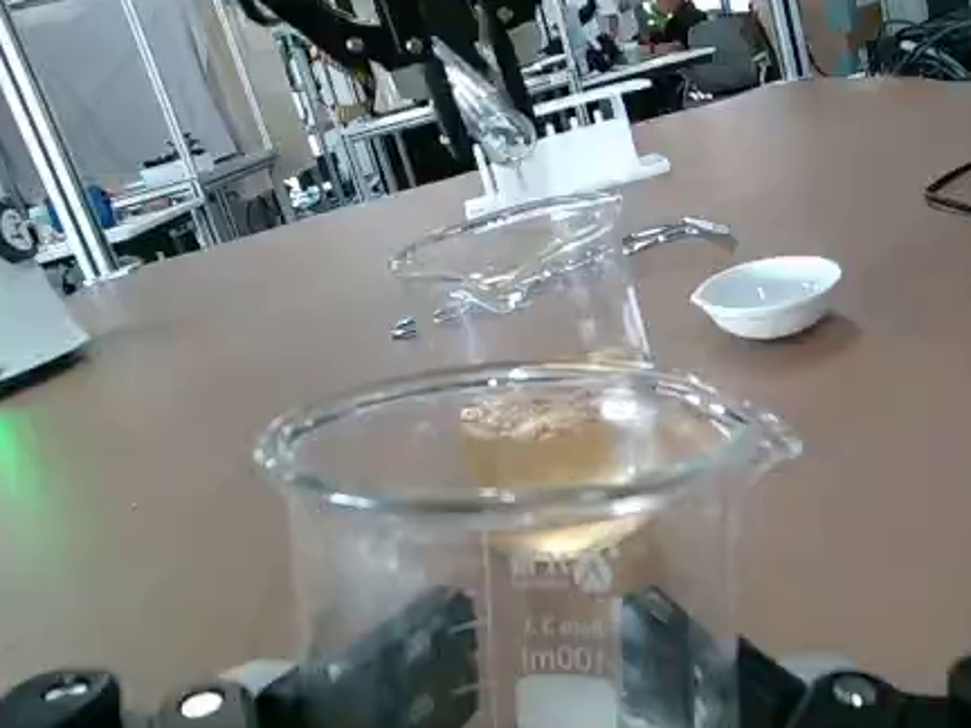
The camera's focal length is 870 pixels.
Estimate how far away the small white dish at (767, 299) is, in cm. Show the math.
True size ≈ 6.4 cm
Edge pixels: (691, 297), (826, 297)
Size in pixels = 826 - 691 = 135 px
Distance = focal length · true size / size in pixels = 870 · 6.4 / 135 = 41.2 cm
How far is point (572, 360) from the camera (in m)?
0.37
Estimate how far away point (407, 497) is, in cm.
9.6
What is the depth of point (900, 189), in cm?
60.1
